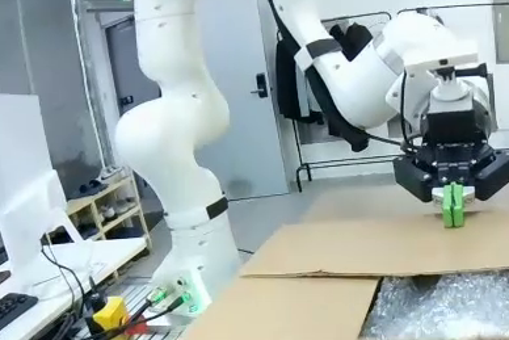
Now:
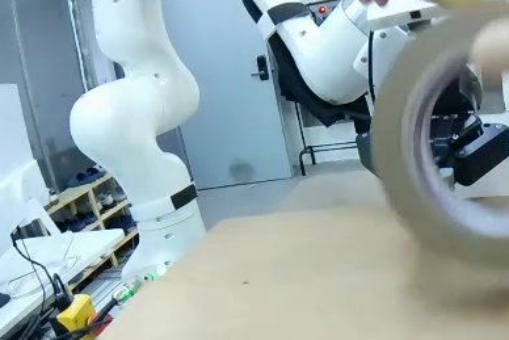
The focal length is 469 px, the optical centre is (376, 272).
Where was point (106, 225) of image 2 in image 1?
[108, 236]
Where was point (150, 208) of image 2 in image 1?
[186, 217]
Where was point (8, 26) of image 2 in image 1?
[15, 37]
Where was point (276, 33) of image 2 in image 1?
[312, 66]
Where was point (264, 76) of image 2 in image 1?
[263, 94]
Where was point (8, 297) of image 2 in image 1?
[36, 299]
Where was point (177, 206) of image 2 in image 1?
[211, 216]
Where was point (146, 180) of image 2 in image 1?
[183, 192]
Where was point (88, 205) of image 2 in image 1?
[90, 217]
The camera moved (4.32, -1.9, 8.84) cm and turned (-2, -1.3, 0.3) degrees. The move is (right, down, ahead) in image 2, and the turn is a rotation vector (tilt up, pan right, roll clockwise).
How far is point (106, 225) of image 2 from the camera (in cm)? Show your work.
In image 1: (108, 236)
Lens distortion: too large to triangulate
Estimated depth: about 294.6 cm
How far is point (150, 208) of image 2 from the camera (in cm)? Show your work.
In image 1: (186, 217)
Lens distortion: too large to triangulate
Estimated depth: about 66.5 cm
